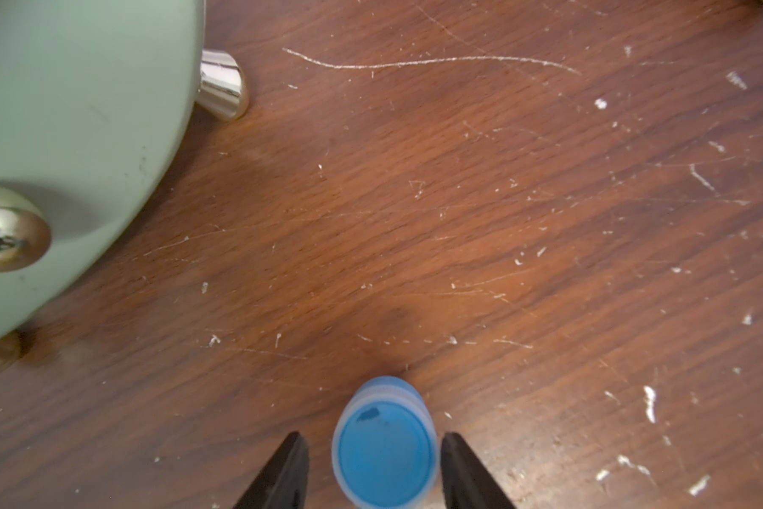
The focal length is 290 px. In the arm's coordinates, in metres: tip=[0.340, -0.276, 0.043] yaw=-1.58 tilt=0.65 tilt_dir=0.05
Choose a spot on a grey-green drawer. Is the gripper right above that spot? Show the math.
Grey-green drawer: pixel (73, 110)
Going straight down, the gripper lands at: (370, 439)
Offset right in the picture ≈ -0.083 m
Offset up in the picture ≈ 0.092 m
Picture right, in the arm's axes = (cos(yaw), sin(yaw)) = (cos(-1.58), sin(-1.58)) = (-0.009, -1.000)
Picture up, in the arm's axes = (-sin(yaw), cos(yaw)) = (1.000, -0.009)
Move = offset right * picture right + offset up * picture up = -0.083 * (-0.009, -1.000) + 0.092 * (1.000, -0.009) = (0.093, 0.082) m
Target = tip + move = (0.340, -0.276) + (0.093, 0.082) = (0.433, -0.194) m
Distance to move = sqrt(0.093^2 + 0.082^2) = 0.124 m
Lined up (within 0.02 m)? 0.124 >= 0.02, so no
